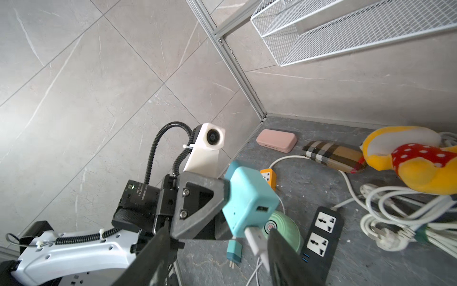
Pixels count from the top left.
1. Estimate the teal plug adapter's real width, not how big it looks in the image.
4.2 centimeters.
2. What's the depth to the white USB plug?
11.0 centimeters.
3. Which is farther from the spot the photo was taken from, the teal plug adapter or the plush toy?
The plush toy.
